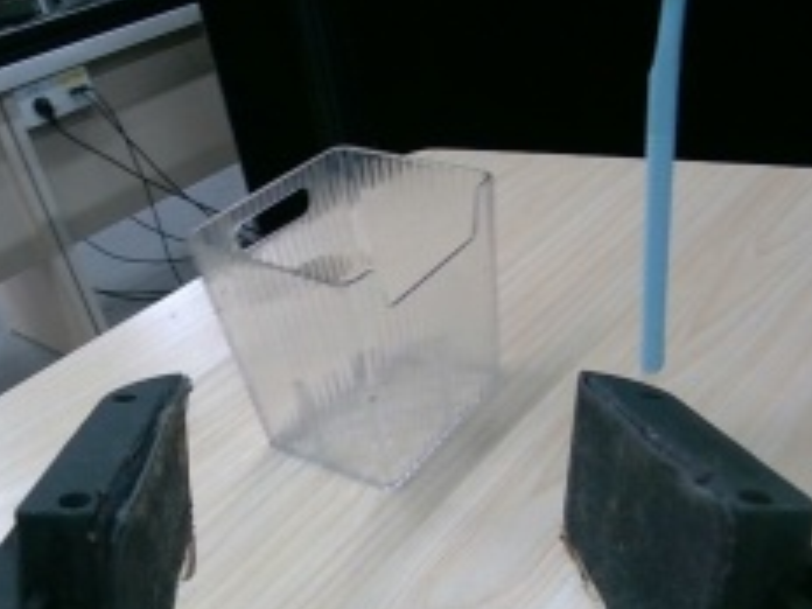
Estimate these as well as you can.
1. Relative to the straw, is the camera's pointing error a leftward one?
Yes
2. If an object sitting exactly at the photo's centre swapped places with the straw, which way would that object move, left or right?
Right
